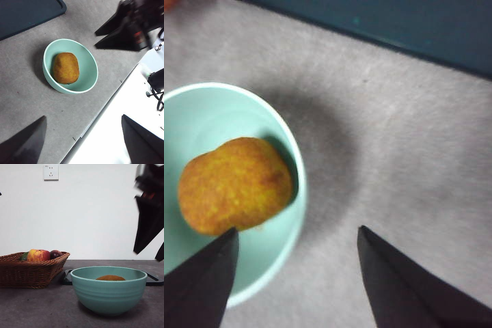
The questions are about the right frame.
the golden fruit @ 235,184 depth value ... 6.7 inches.
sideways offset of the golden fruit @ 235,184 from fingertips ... Left 1.4 inches.
